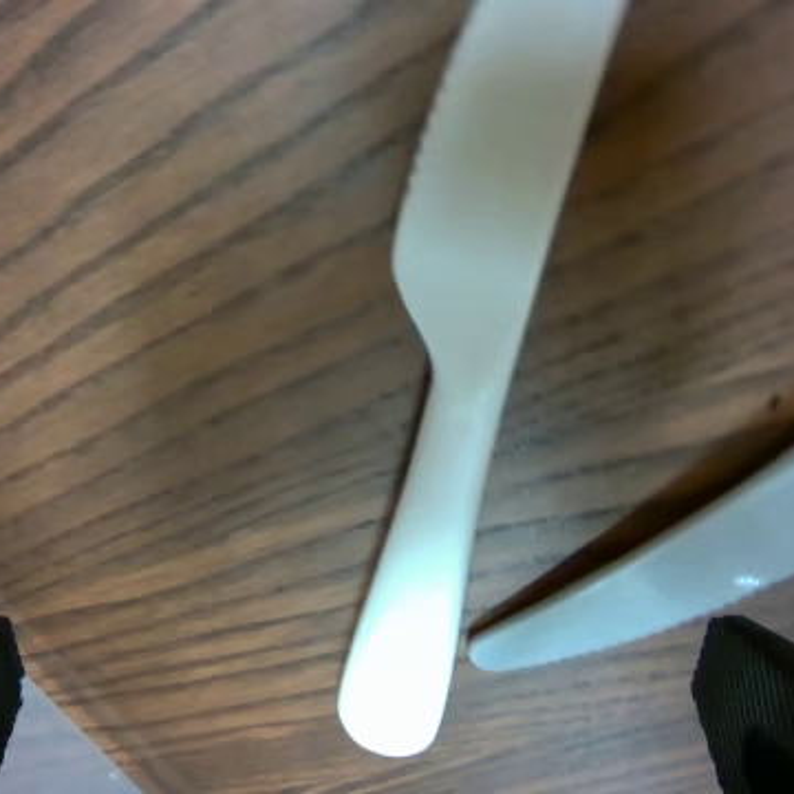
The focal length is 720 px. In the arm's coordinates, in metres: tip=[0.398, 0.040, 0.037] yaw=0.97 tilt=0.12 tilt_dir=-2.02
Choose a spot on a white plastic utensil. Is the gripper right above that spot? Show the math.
White plastic utensil: pixel (781, 519)
Where the gripper would land: (376, 476)
Error right in the picture ≈ 0.070 m
Error up in the picture ≈ 0.001 m
Picture right, in the arm's axes = (cos(yaw), sin(yaw)) = (cos(0.97), sin(0.97)) = (0.565, 0.825)
Picture up, in the arm's axes = (-sin(yaw), cos(yaw)) = (-0.825, 0.565)
Move = error right × picture right + error up × picture up = 0.070 × (0.565, 0.825) + 0.001 × (-0.825, 0.565) = (0.039, 0.058) m
New position = tip + move = (0.398, 0.040) + (0.039, 0.058) = (0.437, 0.098) m
Distance to move = √(0.039² + 0.058²) = 0.070 m
Lined up (within 0.02 m)? 0.070 ≥ 0.02, so no
